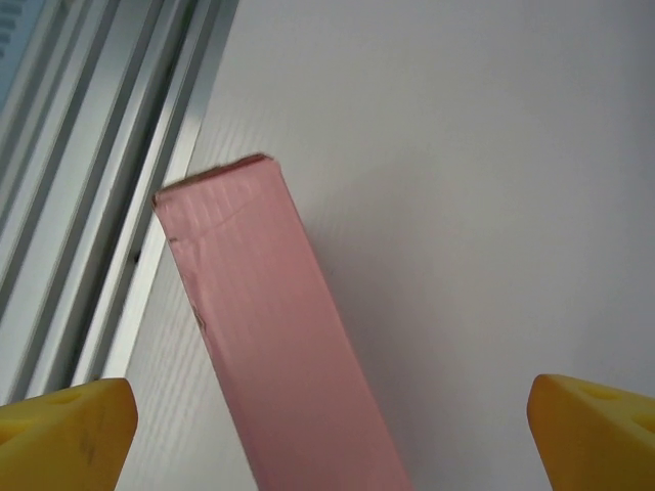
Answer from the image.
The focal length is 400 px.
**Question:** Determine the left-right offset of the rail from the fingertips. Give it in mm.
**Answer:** left by 145 millimetres

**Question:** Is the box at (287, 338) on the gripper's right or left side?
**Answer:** left

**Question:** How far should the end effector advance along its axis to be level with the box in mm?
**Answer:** ~22 millimetres

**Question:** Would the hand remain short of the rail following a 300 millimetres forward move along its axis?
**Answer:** no

